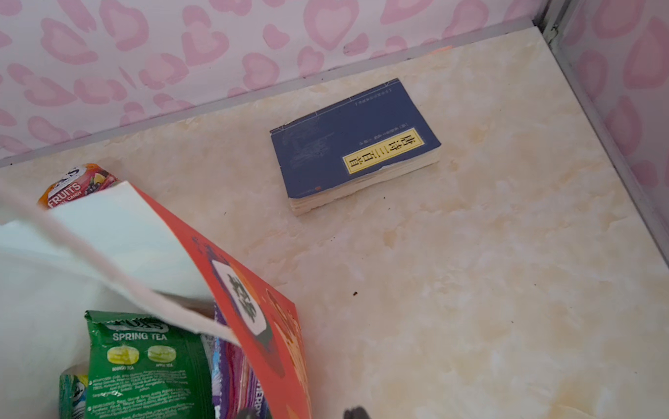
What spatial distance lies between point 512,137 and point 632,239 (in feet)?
0.488

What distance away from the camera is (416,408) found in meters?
0.303

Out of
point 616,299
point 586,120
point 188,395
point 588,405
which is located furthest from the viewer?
point 586,120

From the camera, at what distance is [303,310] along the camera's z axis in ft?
1.160

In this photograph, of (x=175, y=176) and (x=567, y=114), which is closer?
(x=567, y=114)

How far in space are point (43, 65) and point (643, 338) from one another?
750 mm

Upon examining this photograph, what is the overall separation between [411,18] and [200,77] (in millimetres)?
313

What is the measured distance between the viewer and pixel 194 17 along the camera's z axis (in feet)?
1.409

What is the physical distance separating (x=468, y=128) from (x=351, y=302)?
246 millimetres

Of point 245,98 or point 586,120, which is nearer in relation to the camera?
point 586,120

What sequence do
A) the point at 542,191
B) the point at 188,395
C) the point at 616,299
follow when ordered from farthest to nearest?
1. the point at 542,191
2. the point at 616,299
3. the point at 188,395

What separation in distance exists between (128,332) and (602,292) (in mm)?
406

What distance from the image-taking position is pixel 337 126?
17.49 inches

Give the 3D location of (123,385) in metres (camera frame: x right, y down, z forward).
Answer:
(-0.123, 0.096, 0.172)

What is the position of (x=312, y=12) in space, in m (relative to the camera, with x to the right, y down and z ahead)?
(-0.033, -0.241, 0.455)

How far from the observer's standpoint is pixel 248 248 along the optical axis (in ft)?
1.294

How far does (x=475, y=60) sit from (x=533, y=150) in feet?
0.476

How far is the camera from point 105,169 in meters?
0.482

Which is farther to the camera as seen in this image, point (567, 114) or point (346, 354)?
point (567, 114)

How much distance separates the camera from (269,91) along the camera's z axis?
20.61 inches

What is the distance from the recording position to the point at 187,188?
0.446m

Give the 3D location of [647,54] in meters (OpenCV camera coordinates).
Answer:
(0.333, -0.153, 0.409)

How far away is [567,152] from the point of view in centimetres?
40.2
